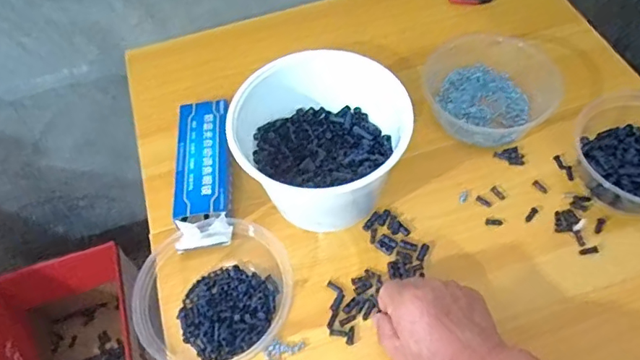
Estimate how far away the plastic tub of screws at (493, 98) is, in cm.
57.7
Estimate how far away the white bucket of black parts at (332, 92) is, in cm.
51.4
